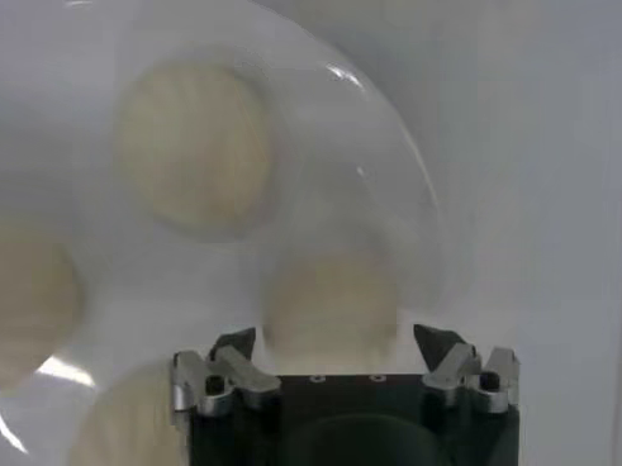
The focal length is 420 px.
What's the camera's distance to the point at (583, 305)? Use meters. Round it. approx. 0.31 metres
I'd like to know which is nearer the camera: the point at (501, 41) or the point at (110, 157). the point at (110, 157)
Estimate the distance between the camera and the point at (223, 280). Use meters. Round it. approx. 0.23 metres
